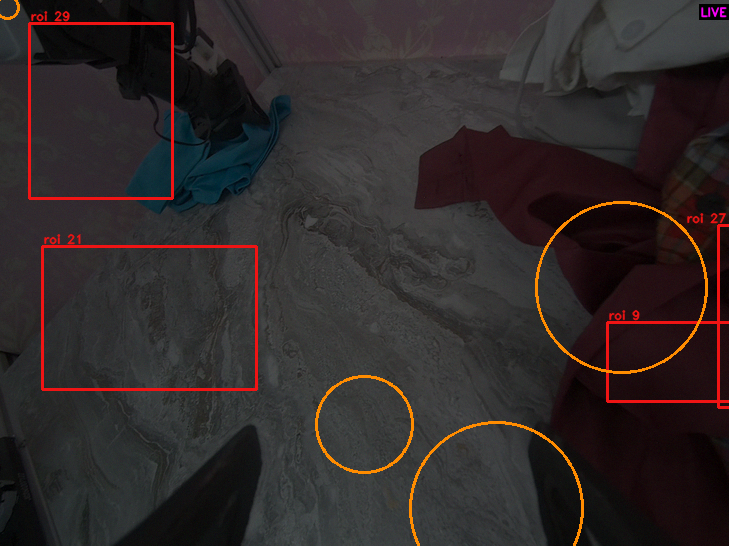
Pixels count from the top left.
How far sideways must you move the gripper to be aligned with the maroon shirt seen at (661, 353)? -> Right 140 mm
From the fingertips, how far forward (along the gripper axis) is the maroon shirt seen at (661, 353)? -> 58 mm
